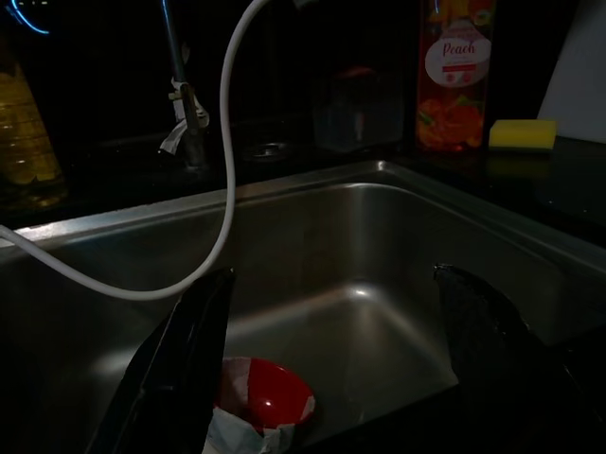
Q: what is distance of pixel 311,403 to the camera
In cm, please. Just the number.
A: 40.0
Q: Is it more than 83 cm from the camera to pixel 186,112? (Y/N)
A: N.
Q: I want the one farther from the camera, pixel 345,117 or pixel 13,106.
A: pixel 345,117
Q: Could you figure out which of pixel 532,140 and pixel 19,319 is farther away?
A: pixel 532,140
